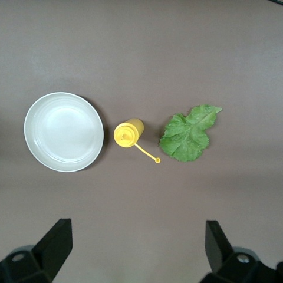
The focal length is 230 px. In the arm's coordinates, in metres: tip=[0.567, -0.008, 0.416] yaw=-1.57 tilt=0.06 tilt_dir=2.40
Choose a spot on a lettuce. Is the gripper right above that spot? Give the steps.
Lettuce: pixel (188, 134)
Going straight down, the gripper lands at: (157, 138)
Offset right in the picture ~ 0.079 m
Offset up in the picture ~ 0.013 m
Picture right, in the arm's axes = (cos(yaw), sin(yaw)) = (cos(-1.57), sin(-1.57)) = (0.001, -1.000)
Picture up, in the arm's axes = (-sin(yaw), cos(yaw)) = (1.000, 0.001)
Move = offset right * picture right + offset up * picture up = 0.079 * (0.001, -1.000) + 0.013 * (1.000, 0.001) = (0.013, -0.079) m
Target = tip + move = (0.567, -0.008) + (0.013, -0.079) = (0.580, -0.087) m
Distance to move = sqrt(0.013**2 + (-0.079)**2) = 0.080 m
Lined up (within 0.02 m)? 0.080 >= 0.02, so no
